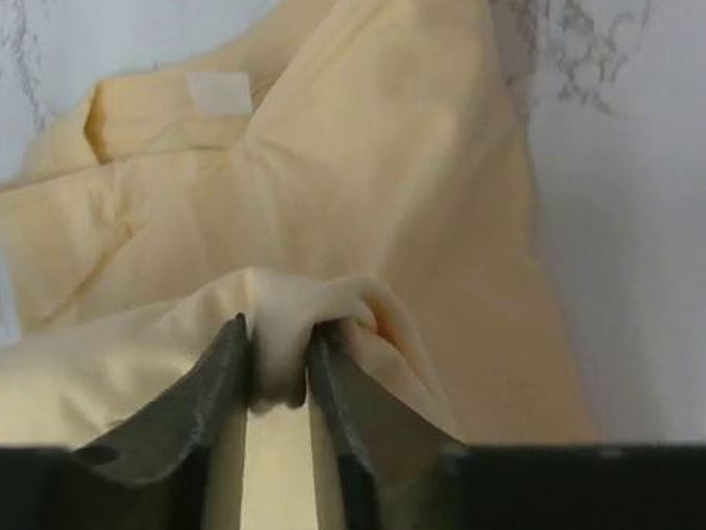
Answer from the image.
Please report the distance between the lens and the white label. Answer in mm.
roughly 258 mm
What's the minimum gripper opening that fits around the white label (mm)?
roughly 18 mm
